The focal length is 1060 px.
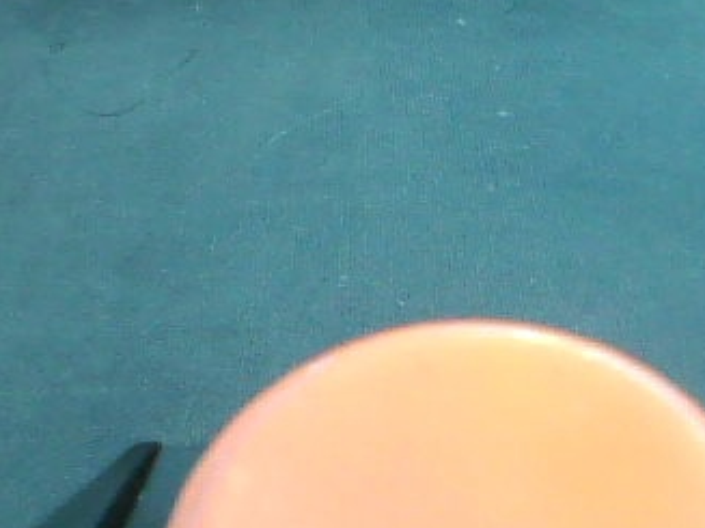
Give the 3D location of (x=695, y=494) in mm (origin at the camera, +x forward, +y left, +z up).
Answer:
(88, -28, -19)

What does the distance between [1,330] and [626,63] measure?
431 mm

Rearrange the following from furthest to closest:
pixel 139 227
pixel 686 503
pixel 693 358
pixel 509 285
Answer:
pixel 139 227 → pixel 509 285 → pixel 693 358 → pixel 686 503

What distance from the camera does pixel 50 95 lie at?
0.730m

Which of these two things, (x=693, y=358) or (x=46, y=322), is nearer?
(x=693, y=358)

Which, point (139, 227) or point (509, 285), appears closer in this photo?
point (509, 285)

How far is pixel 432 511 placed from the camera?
8.7 centimetres

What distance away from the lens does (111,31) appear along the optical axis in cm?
78.6

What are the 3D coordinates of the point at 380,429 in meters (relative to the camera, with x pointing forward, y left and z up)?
(0.096, -0.003, -0.015)

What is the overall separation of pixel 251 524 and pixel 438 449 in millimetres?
17

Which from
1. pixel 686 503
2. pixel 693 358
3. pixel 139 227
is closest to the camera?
pixel 686 503

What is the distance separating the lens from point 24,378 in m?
0.549

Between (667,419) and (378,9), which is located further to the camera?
(378,9)

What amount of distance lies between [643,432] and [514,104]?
24.25 inches

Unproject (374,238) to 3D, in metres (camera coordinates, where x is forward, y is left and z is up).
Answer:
(0.606, -0.013, 0.015)

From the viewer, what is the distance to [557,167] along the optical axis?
643mm

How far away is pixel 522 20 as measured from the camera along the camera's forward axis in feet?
2.513

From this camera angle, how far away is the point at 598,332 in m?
0.544

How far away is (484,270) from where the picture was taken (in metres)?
0.583

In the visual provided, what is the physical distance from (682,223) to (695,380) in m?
0.116

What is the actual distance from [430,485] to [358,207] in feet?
1.768

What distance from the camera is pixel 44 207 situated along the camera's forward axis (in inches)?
25.37

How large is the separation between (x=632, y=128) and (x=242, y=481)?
0.614 metres
